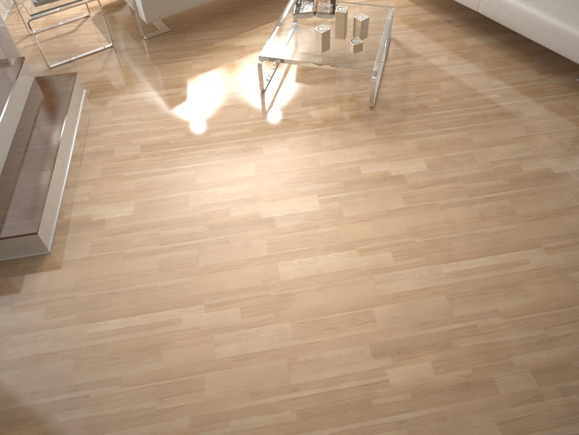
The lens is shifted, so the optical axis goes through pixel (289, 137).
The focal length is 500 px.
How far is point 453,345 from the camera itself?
75.0 inches

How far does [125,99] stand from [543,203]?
2402 mm

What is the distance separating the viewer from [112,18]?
377 cm

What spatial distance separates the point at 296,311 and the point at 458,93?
169 centimetres

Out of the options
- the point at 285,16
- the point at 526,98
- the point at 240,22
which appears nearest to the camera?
the point at 526,98

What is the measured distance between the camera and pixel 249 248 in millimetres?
2254

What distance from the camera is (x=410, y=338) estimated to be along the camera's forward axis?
1.93m

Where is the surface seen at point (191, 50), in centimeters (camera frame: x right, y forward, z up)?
(-68, 343, 61)

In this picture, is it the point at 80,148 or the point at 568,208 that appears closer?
the point at 568,208

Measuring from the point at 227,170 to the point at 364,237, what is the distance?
0.80m

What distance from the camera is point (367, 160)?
8.59ft

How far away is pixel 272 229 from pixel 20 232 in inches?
43.8

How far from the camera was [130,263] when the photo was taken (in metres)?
2.22

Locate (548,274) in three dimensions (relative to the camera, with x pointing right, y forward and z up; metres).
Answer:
(1.10, 2.10, -0.58)

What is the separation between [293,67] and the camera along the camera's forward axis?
3242 millimetres

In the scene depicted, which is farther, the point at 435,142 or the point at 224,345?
the point at 435,142

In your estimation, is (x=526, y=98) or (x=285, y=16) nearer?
(x=526, y=98)

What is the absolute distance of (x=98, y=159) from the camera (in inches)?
106

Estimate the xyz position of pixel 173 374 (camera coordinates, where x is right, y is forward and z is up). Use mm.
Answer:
(-436, 1867, -888)

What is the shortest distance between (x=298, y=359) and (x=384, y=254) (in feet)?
1.95

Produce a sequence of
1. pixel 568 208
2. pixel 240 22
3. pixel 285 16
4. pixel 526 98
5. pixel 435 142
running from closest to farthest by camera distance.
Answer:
pixel 568 208
pixel 435 142
pixel 526 98
pixel 285 16
pixel 240 22

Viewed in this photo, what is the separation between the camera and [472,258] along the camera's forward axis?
217 cm

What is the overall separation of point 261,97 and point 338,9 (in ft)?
2.27
